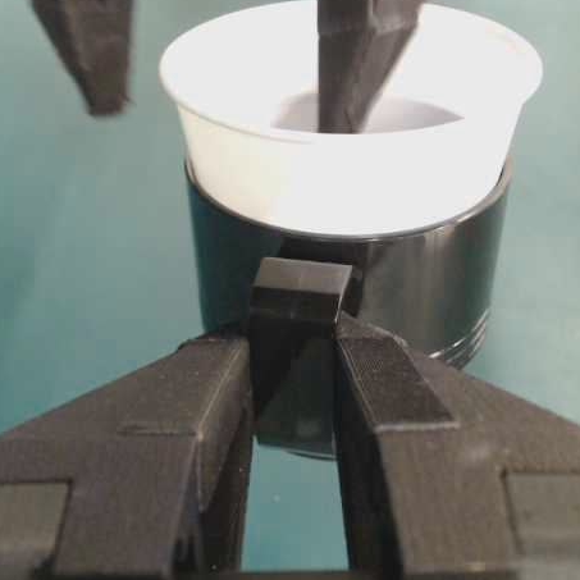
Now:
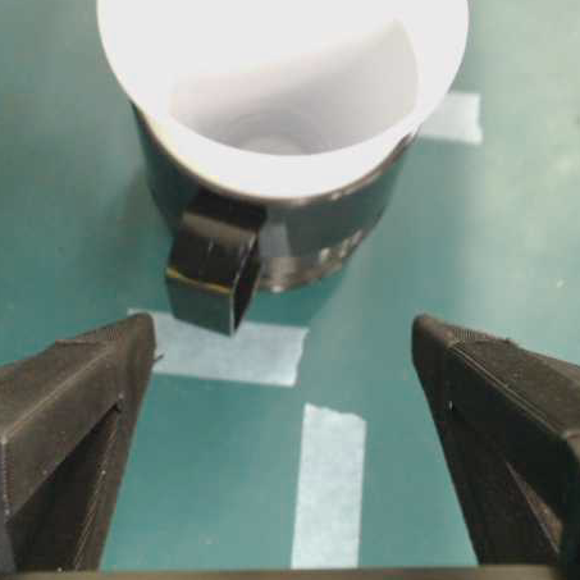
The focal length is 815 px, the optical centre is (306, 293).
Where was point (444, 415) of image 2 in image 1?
on the gripper
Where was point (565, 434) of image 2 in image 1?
on the gripper
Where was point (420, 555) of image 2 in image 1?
out of view
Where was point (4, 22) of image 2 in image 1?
[96, 357]
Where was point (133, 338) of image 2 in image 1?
on the gripper
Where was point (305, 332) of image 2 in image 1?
out of view
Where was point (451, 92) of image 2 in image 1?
hidden
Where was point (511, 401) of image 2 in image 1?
on the gripper
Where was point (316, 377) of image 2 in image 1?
out of view
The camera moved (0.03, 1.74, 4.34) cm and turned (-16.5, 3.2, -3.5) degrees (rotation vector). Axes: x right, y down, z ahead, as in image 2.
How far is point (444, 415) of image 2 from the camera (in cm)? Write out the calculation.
Same point in image 1: it moves with the camera, so can't triangulate
Estimated depth ~ 14.0 cm
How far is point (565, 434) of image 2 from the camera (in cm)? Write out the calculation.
Same point in image 1: it moves with the camera, so can't triangulate
Estimated depth ~ 8.4 cm
